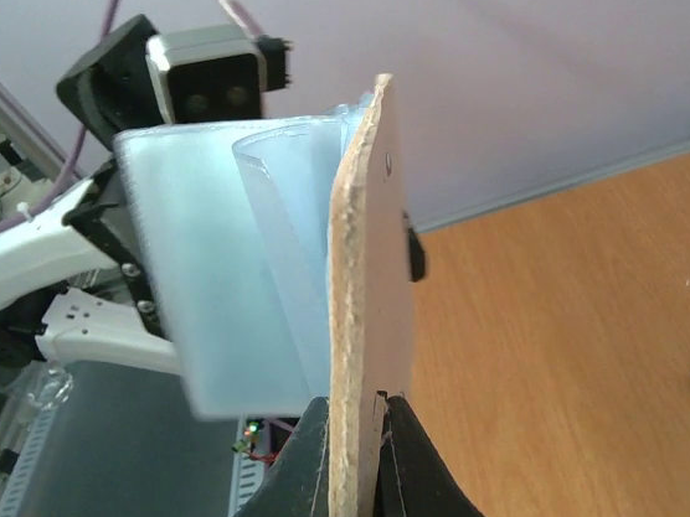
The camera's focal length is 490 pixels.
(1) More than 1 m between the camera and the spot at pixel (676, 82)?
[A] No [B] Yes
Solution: A
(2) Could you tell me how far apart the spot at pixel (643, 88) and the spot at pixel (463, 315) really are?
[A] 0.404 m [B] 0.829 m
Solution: A
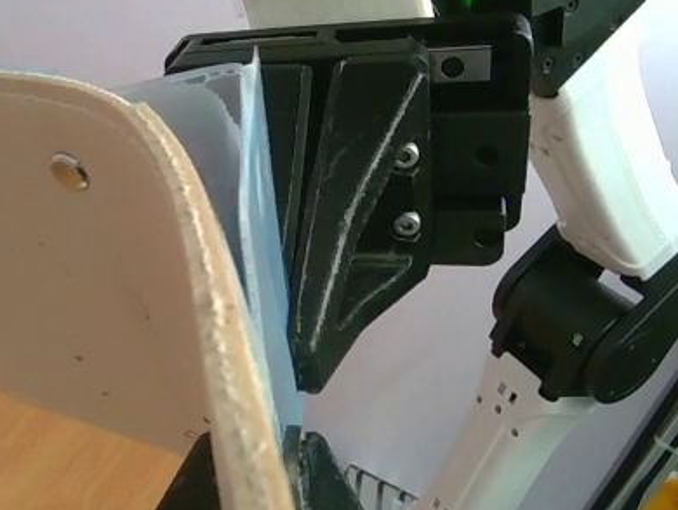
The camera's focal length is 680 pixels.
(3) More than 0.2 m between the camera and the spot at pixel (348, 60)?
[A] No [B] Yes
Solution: A
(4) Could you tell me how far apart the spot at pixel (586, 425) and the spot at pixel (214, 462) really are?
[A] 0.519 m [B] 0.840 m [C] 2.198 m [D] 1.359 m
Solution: B
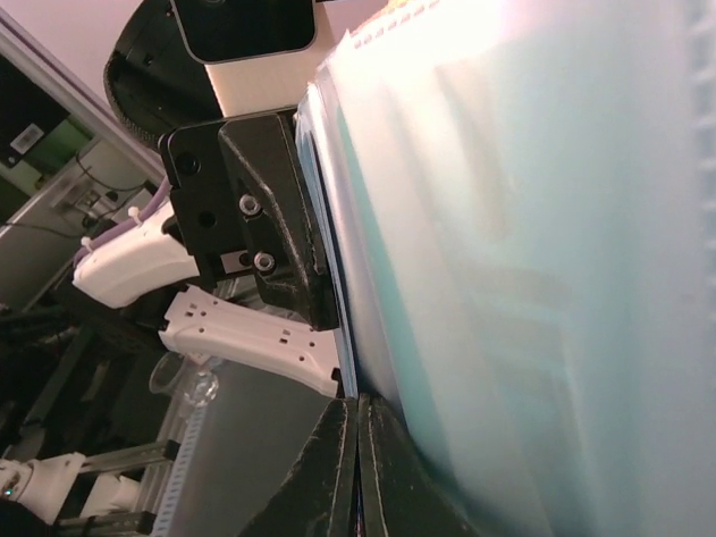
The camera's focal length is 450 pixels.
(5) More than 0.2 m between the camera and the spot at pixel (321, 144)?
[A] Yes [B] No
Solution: B
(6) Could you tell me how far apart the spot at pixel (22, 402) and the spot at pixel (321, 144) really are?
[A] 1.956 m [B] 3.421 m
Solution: B
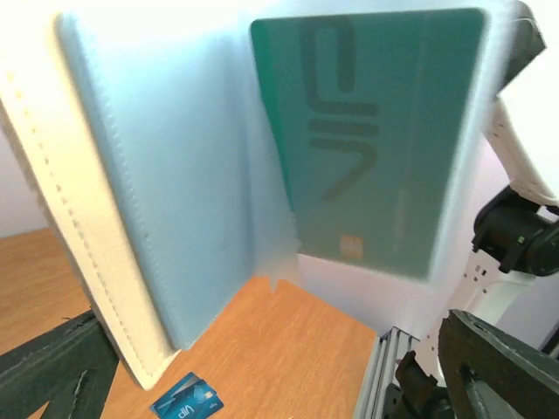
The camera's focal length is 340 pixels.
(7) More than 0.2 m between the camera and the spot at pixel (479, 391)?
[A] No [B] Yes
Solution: A
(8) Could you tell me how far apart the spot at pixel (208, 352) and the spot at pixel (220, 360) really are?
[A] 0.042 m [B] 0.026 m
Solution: B
